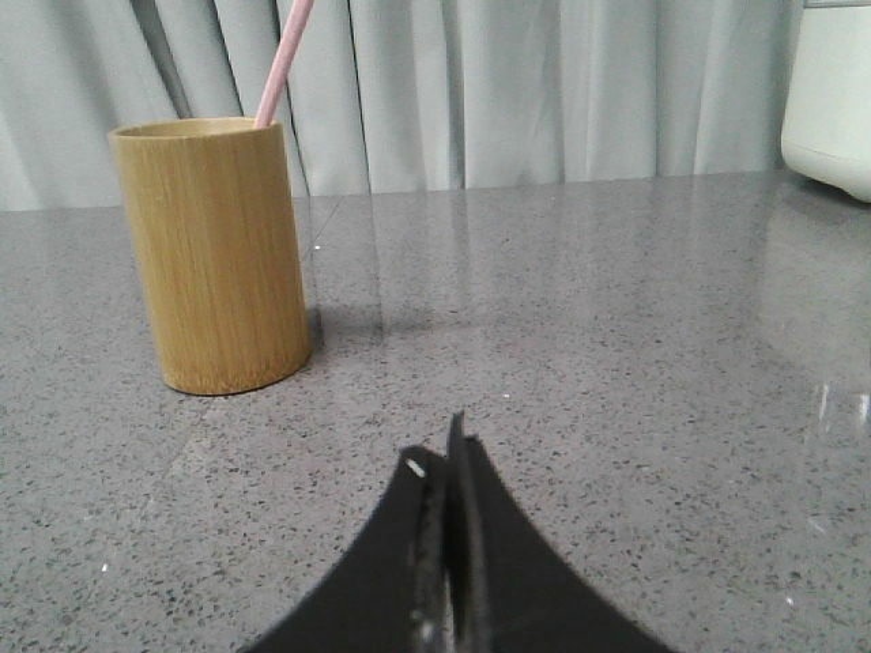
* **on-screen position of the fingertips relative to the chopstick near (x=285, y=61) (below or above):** below
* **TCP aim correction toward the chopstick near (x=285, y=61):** 2.8 inches to the left; 2.7 inches up
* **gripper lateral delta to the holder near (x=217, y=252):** 4.2 inches to the left
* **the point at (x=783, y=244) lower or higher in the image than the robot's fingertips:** higher
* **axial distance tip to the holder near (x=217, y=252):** 8.2 inches
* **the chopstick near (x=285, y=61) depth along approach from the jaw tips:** 9.2 inches
